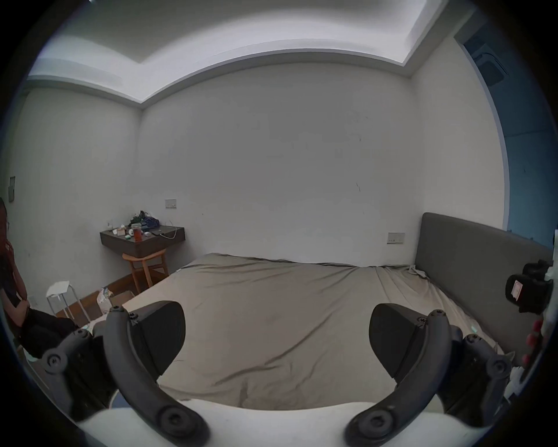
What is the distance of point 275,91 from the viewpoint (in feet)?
3.75

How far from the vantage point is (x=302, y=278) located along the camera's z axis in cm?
109.8

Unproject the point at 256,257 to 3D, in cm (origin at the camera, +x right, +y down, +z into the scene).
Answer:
(-20.0, 29.8, 143.9)

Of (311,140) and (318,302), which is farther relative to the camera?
(311,140)

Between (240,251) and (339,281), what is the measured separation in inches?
34.73

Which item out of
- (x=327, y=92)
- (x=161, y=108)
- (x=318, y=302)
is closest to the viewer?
(x=318, y=302)

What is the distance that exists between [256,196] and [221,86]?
47.94 inches

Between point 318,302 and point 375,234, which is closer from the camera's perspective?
point 318,302

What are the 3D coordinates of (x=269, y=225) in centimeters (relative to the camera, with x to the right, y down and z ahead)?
(-8.3, 0.8, 136.6)

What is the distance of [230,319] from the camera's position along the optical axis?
2.199 ft

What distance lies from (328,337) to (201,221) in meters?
1.41

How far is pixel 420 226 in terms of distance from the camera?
3.669 ft

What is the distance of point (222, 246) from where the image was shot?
1.48 m

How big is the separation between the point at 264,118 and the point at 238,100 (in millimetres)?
351

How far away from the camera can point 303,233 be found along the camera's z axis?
1.33 meters

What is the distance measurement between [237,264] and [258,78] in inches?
66.53

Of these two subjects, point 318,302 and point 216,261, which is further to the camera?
point 216,261

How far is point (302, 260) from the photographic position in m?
1.37

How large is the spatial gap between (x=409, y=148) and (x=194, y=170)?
1.96 m

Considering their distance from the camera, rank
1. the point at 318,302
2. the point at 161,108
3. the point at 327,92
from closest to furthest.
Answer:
the point at 318,302 < the point at 327,92 < the point at 161,108

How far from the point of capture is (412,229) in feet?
3.76

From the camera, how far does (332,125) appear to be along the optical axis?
3.712 feet

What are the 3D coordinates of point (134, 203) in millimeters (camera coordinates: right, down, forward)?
(-1896, -275, 1617)
